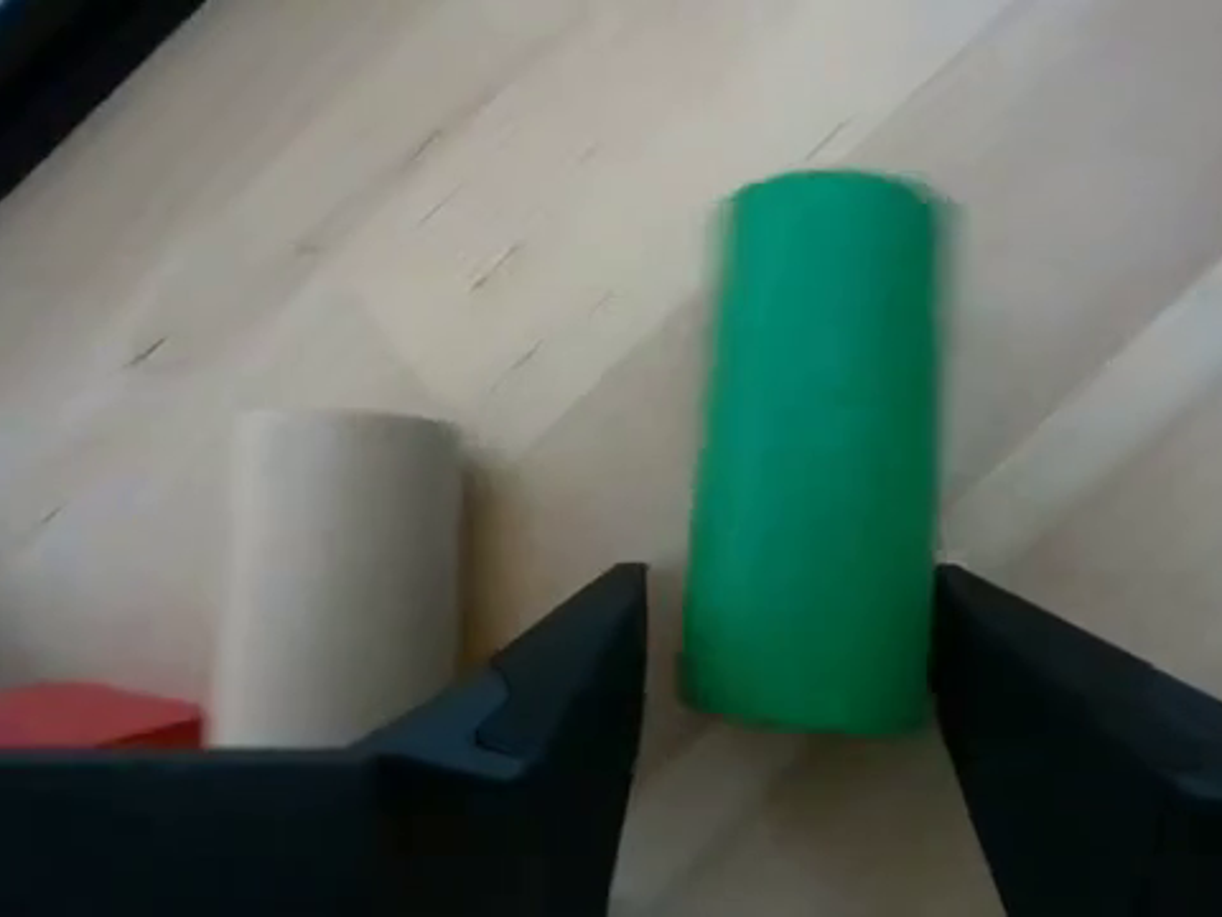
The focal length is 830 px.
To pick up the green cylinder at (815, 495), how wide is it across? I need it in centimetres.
approximately 2.7 cm
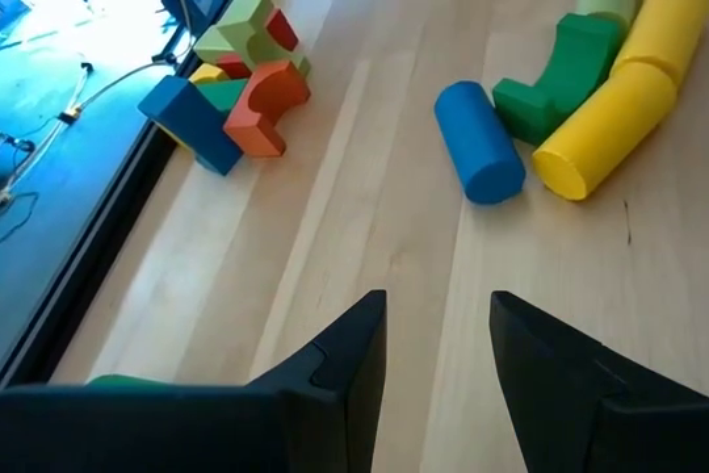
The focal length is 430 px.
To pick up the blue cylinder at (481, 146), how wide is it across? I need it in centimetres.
approximately 2.8 cm
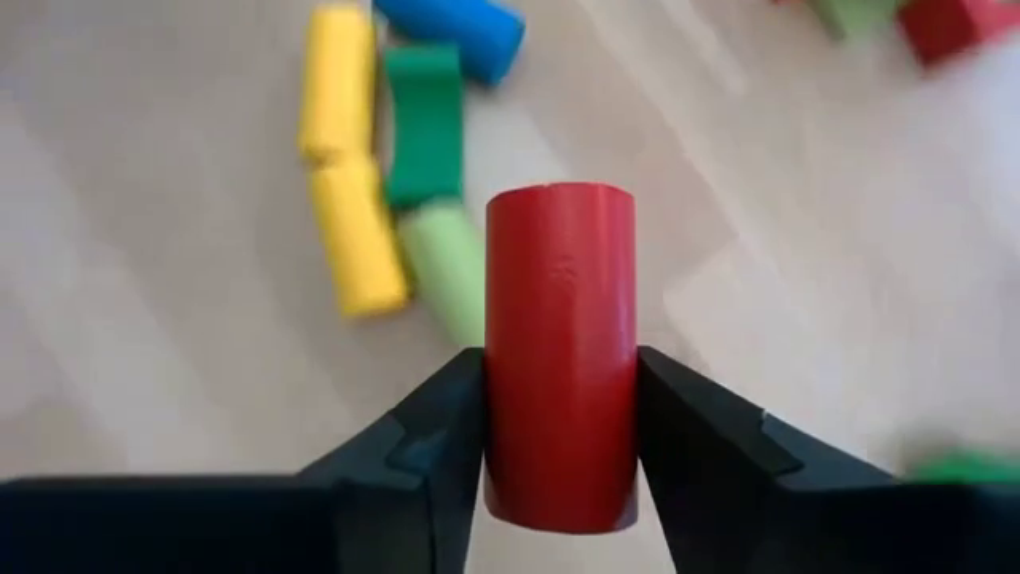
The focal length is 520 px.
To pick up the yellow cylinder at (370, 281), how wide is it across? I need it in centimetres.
approximately 2.8 cm
